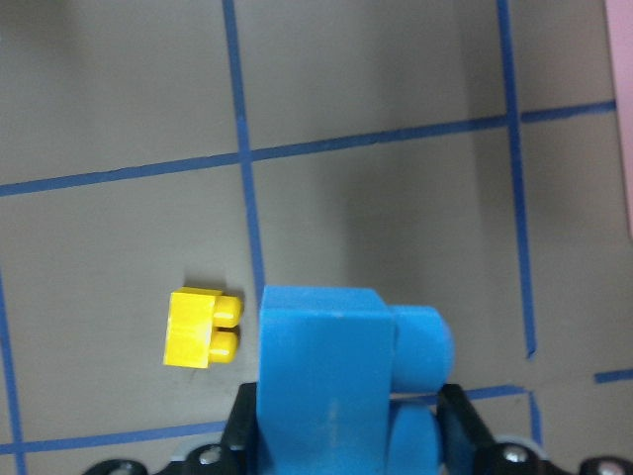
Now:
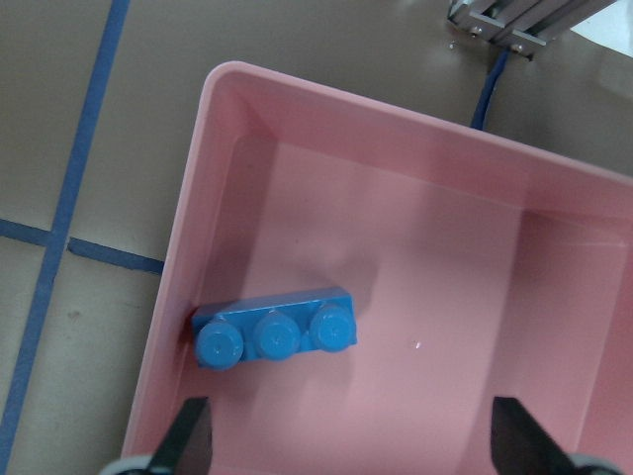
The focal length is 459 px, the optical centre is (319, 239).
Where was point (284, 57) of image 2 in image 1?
out of view
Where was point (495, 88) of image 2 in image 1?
out of view
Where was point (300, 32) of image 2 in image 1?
out of view
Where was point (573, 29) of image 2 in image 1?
out of view
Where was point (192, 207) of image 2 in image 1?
out of view
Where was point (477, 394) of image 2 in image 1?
out of view
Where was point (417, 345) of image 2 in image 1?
out of view
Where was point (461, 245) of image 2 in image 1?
out of view
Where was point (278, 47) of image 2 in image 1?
out of view
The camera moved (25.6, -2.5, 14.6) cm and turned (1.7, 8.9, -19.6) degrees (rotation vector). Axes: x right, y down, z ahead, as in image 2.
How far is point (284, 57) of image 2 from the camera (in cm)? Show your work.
In image 1: out of view, so can't triangulate
Estimated depth ≈ 30.3 cm
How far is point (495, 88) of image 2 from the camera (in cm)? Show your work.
In image 1: out of view, so can't triangulate
Estimated depth ≈ 32.5 cm
